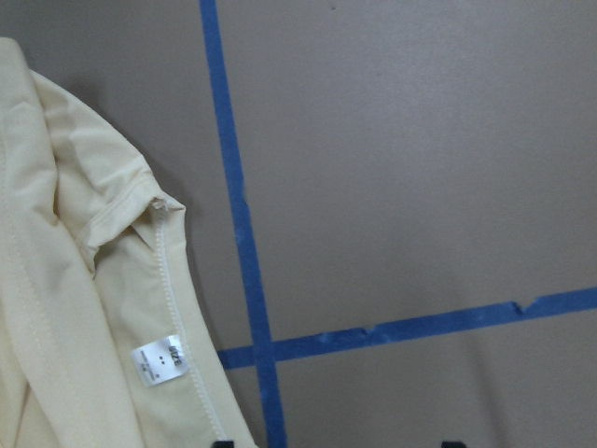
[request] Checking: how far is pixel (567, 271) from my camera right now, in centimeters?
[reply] About 21.1 cm from the camera.
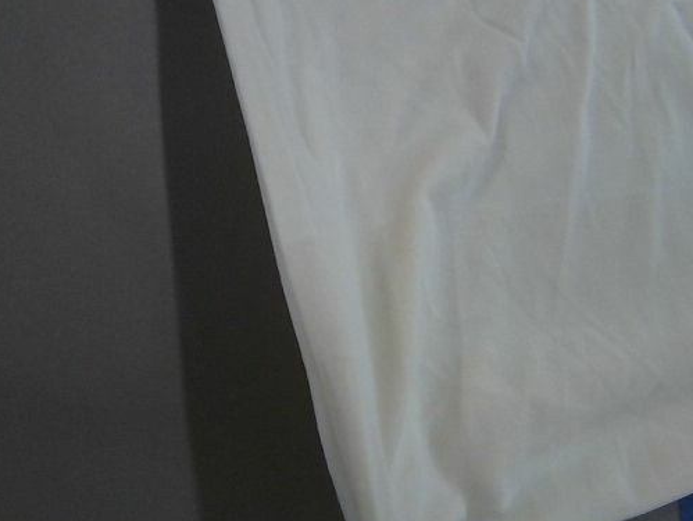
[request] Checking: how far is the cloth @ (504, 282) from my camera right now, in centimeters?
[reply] About 23.4 cm from the camera.
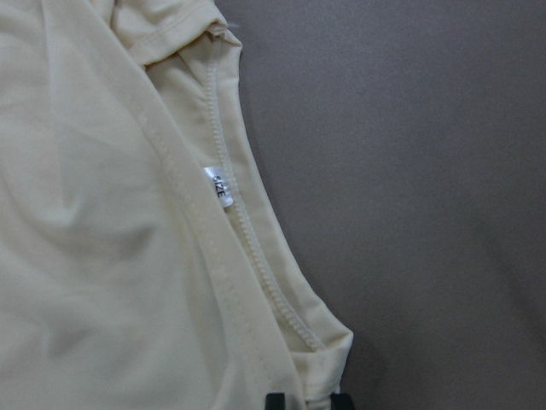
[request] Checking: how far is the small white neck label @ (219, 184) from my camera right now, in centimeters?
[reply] About 18.2 cm from the camera.
